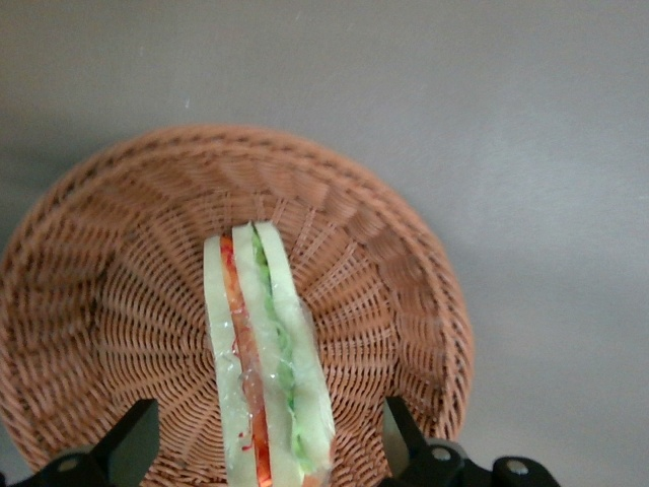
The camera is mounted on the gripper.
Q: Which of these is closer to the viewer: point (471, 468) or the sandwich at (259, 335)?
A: Of point (471, 468) and the sandwich at (259, 335), the lower depth value goes to point (471, 468).
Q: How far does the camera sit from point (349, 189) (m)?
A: In camera coordinates, point (349, 189) has a depth of 0.216 m.
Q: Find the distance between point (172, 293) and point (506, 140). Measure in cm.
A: Point (506, 140) lies at a distance from point (172, 293) of about 24.6 cm.
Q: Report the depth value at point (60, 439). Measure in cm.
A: Measured from the camera, point (60, 439) is 25.8 cm away.
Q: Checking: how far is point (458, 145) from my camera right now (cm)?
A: Along the camera's viewing axis, point (458, 145) is 26.0 cm out.
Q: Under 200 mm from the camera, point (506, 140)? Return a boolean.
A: false
